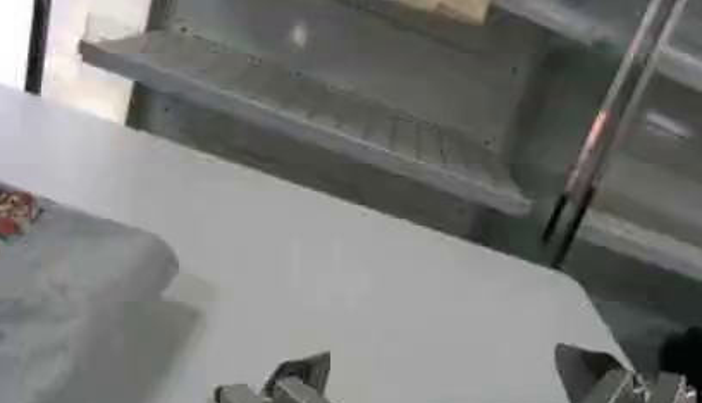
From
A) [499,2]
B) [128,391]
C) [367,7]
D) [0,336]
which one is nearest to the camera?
[0,336]

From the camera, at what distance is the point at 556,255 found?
105.3 centimetres

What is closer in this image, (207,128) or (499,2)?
(499,2)

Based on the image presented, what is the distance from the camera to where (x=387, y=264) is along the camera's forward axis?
49.6 cm

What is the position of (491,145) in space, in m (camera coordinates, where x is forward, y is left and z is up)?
(1.465, -0.368, 0.145)

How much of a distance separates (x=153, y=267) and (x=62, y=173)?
0.694ft

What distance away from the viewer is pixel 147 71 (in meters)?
1.110

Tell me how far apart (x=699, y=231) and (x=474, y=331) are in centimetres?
130.7

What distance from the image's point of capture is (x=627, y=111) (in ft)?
3.146

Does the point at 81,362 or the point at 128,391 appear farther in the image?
the point at 128,391

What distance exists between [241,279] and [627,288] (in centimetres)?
139.4

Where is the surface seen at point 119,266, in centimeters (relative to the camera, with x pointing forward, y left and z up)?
(28.5, 10.7, -3.1)

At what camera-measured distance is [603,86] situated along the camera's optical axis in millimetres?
986

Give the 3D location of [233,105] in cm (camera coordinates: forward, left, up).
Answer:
(111.7, 21.3, 17.5)

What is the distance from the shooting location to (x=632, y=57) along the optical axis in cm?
92.9

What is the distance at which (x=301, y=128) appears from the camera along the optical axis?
111.3 centimetres

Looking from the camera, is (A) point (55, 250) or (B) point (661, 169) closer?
(A) point (55, 250)

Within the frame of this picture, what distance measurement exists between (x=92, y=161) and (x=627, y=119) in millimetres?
842

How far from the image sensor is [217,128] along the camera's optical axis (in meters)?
1.499

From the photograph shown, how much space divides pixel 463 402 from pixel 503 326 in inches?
5.02

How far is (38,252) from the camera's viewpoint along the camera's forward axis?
27.6cm

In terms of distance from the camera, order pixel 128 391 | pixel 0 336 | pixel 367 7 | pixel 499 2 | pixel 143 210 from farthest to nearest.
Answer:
pixel 367 7, pixel 499 2, pixel 143 210, pixel 128 391, pixel 0 336

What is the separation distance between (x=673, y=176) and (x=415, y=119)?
0.719m
